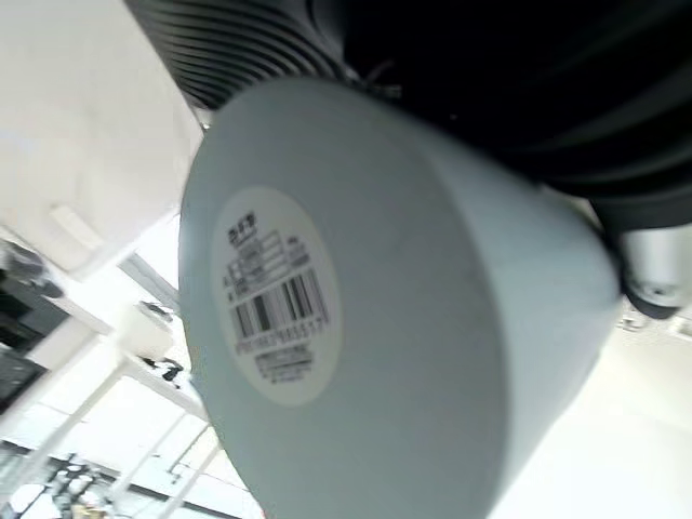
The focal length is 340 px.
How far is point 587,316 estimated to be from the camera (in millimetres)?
72

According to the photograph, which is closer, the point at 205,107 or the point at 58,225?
the point at 205,107

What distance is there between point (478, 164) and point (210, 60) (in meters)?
0.055

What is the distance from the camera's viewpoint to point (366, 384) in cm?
5.9

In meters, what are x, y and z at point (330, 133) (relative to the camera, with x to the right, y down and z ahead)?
(-0.004, -0.024, 0.057)

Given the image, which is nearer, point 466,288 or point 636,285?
point 466,288

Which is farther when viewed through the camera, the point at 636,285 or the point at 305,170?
the point at 636,285

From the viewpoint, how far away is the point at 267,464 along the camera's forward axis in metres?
0.075

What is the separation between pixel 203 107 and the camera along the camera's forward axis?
77 millimetres

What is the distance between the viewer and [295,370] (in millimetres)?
67

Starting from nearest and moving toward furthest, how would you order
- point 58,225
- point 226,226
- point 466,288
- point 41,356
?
point 466,288, point 226,226, point 41,356, point 58,225

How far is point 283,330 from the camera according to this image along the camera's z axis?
0.068 m

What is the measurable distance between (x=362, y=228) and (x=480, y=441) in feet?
0.119

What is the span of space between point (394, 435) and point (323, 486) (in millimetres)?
20

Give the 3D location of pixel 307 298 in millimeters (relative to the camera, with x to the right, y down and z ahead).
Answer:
(-8, 4, 63)

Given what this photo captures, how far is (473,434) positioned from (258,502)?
2.22 inches

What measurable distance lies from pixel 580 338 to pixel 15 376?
3.905 feet

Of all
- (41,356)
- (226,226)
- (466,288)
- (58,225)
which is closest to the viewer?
(466,288)

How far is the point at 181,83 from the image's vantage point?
7.4 cm

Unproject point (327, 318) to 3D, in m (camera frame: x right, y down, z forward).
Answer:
(-0.005, 0.007, 0.062)

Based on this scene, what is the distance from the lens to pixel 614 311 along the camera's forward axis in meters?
0.088

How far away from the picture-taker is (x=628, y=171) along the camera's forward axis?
0.054 m

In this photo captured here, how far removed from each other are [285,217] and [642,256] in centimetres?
8.1
